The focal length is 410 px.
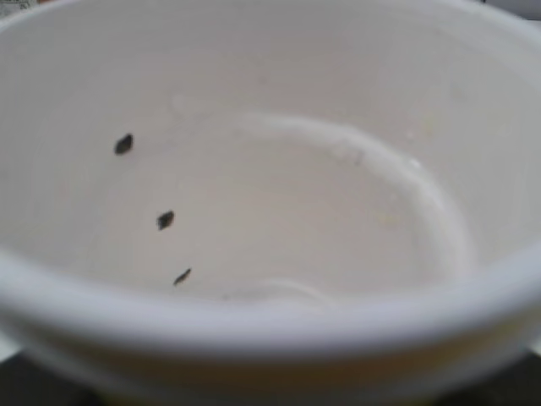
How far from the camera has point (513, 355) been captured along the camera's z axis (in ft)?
0.226

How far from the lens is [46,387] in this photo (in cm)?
5.7
